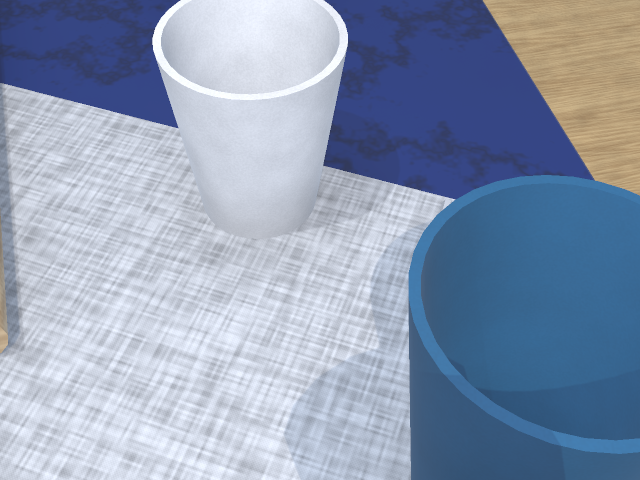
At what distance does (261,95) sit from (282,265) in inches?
3.34

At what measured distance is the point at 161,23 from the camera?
0.312m

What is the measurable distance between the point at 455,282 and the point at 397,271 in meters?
0.112

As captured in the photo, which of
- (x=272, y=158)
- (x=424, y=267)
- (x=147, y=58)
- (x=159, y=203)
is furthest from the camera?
(x=147, y=58)

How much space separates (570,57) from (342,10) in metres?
1.409

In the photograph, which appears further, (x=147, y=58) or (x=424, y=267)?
(x=147, y=58)

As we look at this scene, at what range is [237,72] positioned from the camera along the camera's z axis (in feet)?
1.158

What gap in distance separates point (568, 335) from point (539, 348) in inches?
0.47

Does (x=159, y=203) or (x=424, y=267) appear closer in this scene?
(x=424, y=267)

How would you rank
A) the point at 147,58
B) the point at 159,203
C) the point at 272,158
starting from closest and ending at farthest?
the point at 272,158 → the point at 159,203 → the point at 147,58

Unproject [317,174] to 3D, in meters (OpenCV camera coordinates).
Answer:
(-0.001, -0.027, 0.344)

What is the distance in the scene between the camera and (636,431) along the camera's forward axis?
0.239 metres

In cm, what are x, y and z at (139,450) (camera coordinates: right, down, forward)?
(-6.2, 7.3, 29.3)

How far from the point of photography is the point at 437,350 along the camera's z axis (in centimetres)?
18.7

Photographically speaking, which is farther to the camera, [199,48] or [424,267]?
[199,48]

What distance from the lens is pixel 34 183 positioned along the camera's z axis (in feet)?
1.230

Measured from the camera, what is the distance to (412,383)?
0.712 feet

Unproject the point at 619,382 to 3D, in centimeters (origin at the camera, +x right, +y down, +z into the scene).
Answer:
(8.7, 4.2, 24.8)

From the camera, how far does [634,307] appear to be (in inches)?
9.20

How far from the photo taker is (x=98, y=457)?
0.956 feet

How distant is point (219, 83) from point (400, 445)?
16.3 cm

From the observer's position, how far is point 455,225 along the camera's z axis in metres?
0.217

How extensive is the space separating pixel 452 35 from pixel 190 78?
0.173 m
